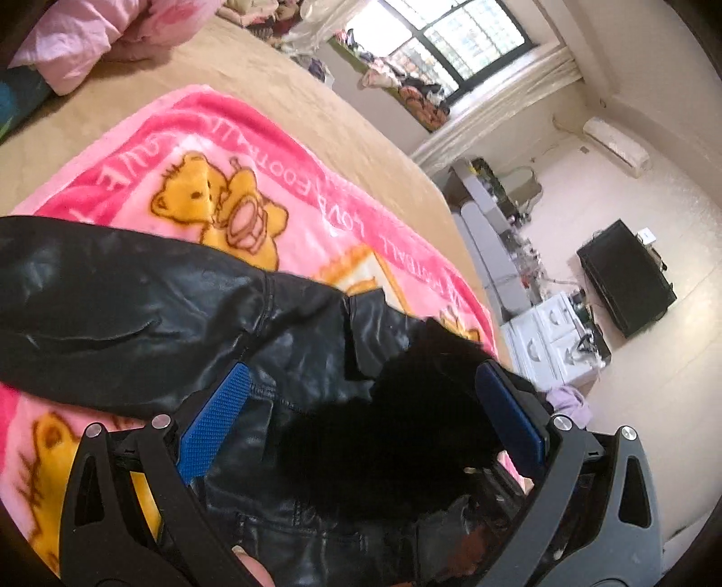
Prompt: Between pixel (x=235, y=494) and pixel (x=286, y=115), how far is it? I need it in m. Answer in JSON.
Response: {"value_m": 0.808}

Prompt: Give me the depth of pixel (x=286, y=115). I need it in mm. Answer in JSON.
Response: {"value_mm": 643}

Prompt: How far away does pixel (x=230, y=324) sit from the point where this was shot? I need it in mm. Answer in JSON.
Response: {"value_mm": 226}

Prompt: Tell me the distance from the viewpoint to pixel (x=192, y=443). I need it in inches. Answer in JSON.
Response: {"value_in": 2.4}

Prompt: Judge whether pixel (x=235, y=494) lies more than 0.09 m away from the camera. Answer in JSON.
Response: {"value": true}

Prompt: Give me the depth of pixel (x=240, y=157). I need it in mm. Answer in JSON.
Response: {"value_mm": 383}

